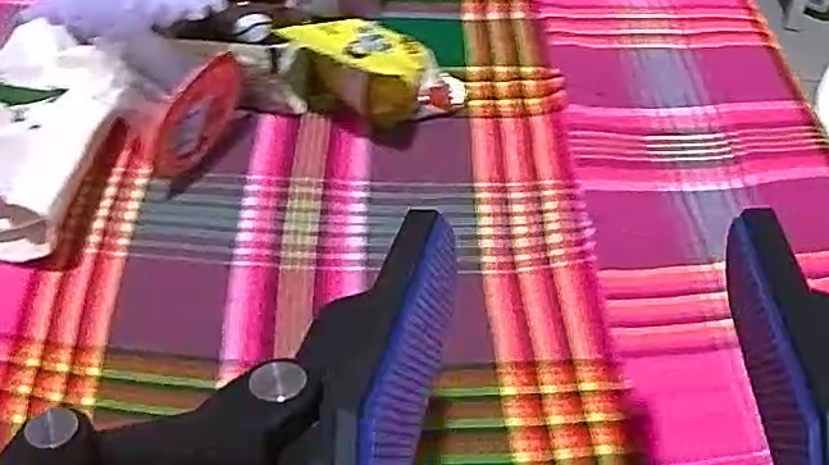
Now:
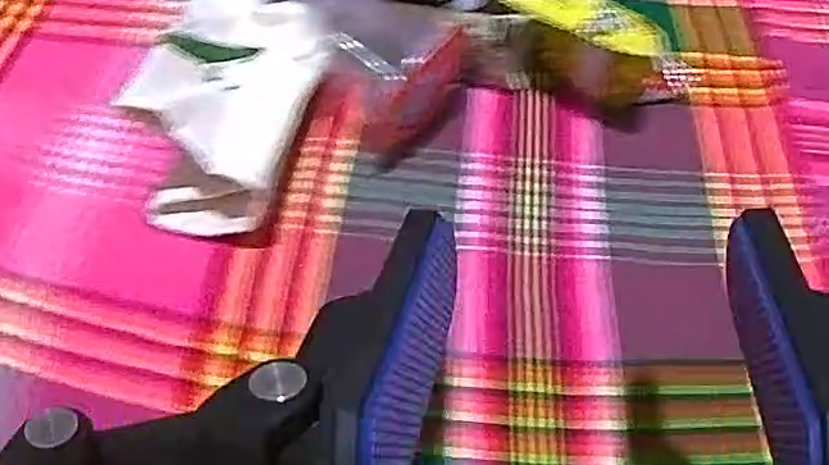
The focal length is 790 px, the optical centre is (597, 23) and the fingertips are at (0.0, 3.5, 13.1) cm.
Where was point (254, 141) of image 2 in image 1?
[50, 175]
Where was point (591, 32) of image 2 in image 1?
[350, 55]
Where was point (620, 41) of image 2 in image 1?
[375, 62]
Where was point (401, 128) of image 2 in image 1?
[180, 156]
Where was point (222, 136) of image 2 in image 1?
[22, 172]
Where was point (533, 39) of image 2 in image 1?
[307, 65]
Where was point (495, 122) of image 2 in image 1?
[278, 145]
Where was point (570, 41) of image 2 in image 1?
[334, 65]
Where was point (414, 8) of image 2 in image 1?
[195, 43]
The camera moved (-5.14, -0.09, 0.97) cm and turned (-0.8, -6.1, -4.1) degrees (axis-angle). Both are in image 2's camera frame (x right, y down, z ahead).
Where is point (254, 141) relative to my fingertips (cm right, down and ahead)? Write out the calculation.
Same point in image 1: (50, 175)
Lens distortion: too large to triangulate
Depth by eye ≈ 19.4 cm
Right of the camera ≈ -9.1 cm
Down from the camera ≈ 3.1 cm
From the fingertips = (right, down, depth) - fingertips = (-9.1, 3.1, 19.4) - (0.0, 3.5, 13.1) = (-9.1, -0.4, 6.3) cm
Would the fingertips close on that exact spot? no
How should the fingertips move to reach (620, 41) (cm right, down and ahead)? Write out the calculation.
Same point in image 1: (375, 62)
Lens distortion: small
With the camera's turn undone = (375, 62) rotated by (0.8, 6.1, 4.1) degrees = (462, 38)
Disparity in x = 462 - 620 = -158 px
Pixels from centre = 462 - 597 = -135 px
Depth = (focal length · move right - pixels from centre · move ahead) / disparity = (790 · (-5.14) - (-135) · 0.97) / (-158) = (-4060.6 - (-130.95)) / (-158) = -3929.65 / (-158) = 24.9 cm
Right of the camera = (x - centre x) · depth / focal length = (620 - 597) · 24.9 / 790 = 0.7 cm
Down from the camera = (y - centre y) · depth / focal length = (41 - 23) · 24.9 / 790 = 0.6 cm
From the fingertips = (right, down, depth) - fingertips = (0.7, 0.6, 24.9) - (0.0, 3.5, 13.1) = (0.7, -2.9, 11.8) cm
Would the fingertips close on that exact spot? no
